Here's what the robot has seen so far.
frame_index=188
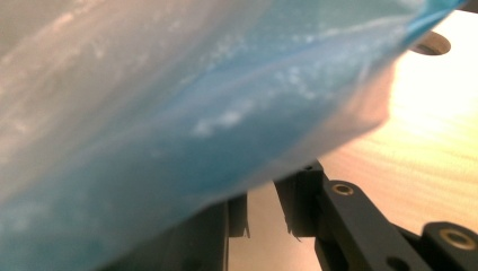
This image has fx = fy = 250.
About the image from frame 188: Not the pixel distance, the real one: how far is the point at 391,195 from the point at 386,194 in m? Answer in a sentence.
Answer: Going straight from the point at 391,195 to the point at 386,194 covers 0.004 m.
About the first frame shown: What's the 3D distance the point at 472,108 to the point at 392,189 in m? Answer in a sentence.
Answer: Going straight from the point at 472,108 to the point at 392,189 covers 0.117 m.
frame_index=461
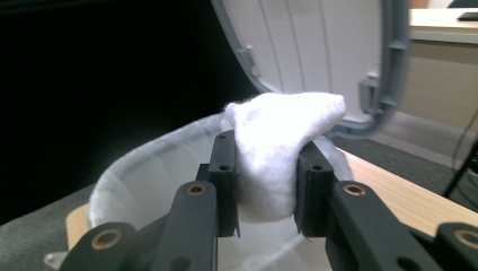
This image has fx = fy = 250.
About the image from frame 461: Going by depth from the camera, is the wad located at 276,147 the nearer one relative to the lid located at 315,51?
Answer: yes
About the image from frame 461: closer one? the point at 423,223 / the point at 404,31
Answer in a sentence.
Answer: Out of the point at 423,223 and the point at 404,31, closest to the camera is the point at 404,31.
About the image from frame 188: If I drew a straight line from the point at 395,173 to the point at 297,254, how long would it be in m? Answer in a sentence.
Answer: The point at 395,173 and the point at 297,254 are 0.098 m apart.
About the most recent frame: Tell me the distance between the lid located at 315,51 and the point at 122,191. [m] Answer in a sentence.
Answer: Measured in 3D, the distance from the lid located at 315,51 to the point at 122,191 is 0.224 m.
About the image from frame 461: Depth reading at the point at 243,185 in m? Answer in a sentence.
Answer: The estimated depth of the point at 243,185 from the camera is 0.091 m.
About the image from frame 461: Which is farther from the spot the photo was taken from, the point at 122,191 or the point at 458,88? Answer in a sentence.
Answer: Of the point at 122,191 and the point at 458,88, the more remote from the camera is the point at 458,88.
